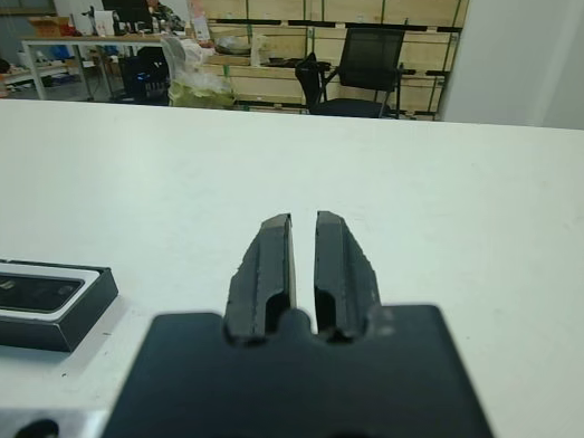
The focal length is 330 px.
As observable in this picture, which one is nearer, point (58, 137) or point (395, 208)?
point (395, 208)

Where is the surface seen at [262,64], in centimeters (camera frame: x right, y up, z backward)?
(-25.7, 137.7, -303.9)

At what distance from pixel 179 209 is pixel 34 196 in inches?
6.20

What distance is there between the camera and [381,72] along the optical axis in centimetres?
246.5

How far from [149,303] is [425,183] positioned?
31.4 centimetres

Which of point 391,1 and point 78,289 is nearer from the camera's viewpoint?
point 78,289

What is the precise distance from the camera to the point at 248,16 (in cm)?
311.8

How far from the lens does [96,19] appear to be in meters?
3.694

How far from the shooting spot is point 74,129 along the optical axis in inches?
22.25

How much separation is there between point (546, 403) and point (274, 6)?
347.7 cm

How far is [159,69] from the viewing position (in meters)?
4.055

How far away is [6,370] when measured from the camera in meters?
0.171

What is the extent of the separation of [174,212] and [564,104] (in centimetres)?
309.3

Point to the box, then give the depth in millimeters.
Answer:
(18, 304), 185 millimeters

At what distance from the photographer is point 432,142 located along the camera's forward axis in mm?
519

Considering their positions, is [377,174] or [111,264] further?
[377,174]

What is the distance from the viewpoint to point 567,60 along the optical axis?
228.6cm

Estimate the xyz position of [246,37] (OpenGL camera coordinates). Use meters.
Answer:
(-0.424, 1.690, -3.194)
